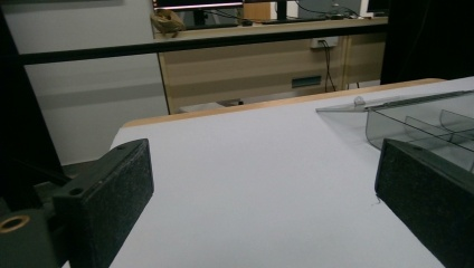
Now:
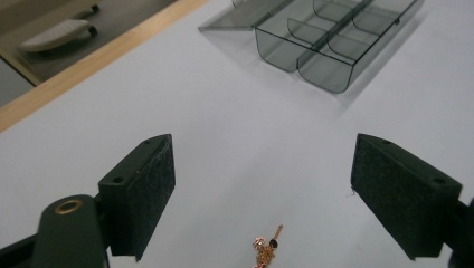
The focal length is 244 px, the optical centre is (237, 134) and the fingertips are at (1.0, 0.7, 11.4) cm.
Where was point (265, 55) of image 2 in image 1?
[371, 139]
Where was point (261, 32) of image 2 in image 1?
[374, 114]
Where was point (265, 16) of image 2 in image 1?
[382, 105]
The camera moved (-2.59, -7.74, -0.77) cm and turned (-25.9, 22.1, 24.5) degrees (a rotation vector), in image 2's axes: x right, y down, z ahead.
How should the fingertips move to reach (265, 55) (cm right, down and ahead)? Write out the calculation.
Match in image 1: (371, 139)
Lens distortion: small
Corrected for the turn = (371, 139) rotated by (25.9, -22.1, -24.5) degrees = (243, -9)
Parallax in y = -9 - 55 = -64 px
Pixels from centre = -9 - 134 = -143 px
Depth = (focal length * move down - pixels from centre * move ahead) / parallax = (244 * (-7.74) - (-143) * (-0.77)) / (-64) = (-1888.56 - 110.11) / (-64) = -1998.67 / (-64) = 31.2 cm
Right of the camera = (x - centre x) * depth / focal length = (265 - 237) * 31.2 / 244 = 3.6 cm
Down from the camera = (y - centre y) * depth / focal length = (55 - 134) * 31.2 / 244 = -10.1 cm
From the fingertips = (right, down, depth) - fingertips = (3.6, -10.1, 31.2) - (1.0, 0.7, 11.4) = (2.6, -10.8, 19.8) cm
Between the fingers? no
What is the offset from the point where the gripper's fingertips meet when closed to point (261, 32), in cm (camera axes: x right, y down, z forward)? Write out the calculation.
Match in image 1: (374, 114)
Lens distortion: small
Corrected for the turn = (374, 114) rotated by (25.9, -22.1, -24.5) degrees = (238, -40)
Parallax in y = -40 - 32 = -72 px
Pixels from centre = -40 - 134 = -174 px
Depth = (focal length * move down - pixels from centre * move ahead) / parallax = (244 * (-7.74) - (-174) * (-0.77)) / (-72) = (-1888.56 - 133.98) / (-72) = -2022.54 / (-72) = 28.1 cm
Right of the camera = (x - centre x) * depth / focal length = (261 - 237) * 28.1 / 244 = 2.8 cm
Down from the camera = (y - centre y) * depth / focal length = (32 - 134) * 28.1 / 244 = -11.7 cm
From the fingertips = (right, down, depth) - fingertips = (2.8, -11.7, 28.1) - (1.0, 0.7, 11.4) = (1.8, -12.4, 16.7) cm
Between the fingers? no
